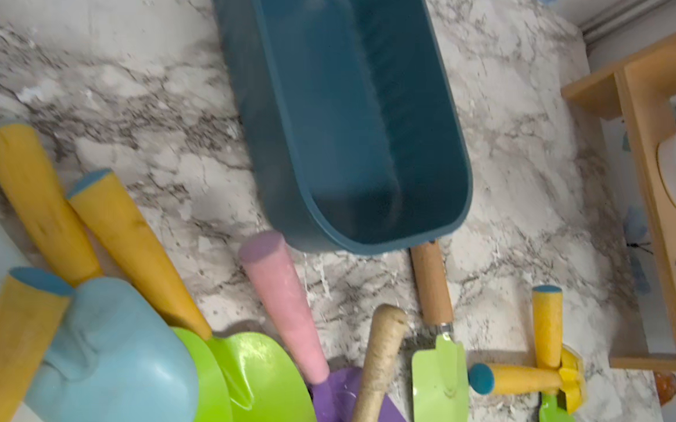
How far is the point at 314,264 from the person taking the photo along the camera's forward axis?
289 mm

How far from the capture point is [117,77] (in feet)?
0.74

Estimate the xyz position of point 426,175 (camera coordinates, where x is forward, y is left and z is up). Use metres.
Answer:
(0.329, -0.066, 0.025)

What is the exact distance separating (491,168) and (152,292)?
0.40 meters

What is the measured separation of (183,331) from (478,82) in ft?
1.44

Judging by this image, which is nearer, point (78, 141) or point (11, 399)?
point (11, 399)

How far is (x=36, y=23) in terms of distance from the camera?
203 mm

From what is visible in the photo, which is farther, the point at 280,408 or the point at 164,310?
the point at 280,408

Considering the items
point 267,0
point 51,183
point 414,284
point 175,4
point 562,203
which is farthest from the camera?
point 562,203

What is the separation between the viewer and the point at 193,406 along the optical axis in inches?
7.16

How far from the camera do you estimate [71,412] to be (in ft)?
0.50

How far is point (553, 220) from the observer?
54.3 cm

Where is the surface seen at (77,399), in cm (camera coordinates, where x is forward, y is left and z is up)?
(15.3, 11.7, -7.9)

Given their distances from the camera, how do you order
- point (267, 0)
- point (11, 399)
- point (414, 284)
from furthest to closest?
point (414, 284) → point (267, 0) → point (11, 399)

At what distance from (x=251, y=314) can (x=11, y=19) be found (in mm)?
212

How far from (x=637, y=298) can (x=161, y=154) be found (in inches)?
28.14

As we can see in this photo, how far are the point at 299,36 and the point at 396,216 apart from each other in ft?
0.52

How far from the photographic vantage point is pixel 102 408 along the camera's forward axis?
0.16 m

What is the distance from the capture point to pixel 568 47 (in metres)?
0.70

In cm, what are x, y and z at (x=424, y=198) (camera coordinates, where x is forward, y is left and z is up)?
(32.9, -6.5, 0.8)

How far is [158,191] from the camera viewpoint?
226mm

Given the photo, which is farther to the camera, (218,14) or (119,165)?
(218,14)

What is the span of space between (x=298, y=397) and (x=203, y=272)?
0.310ft
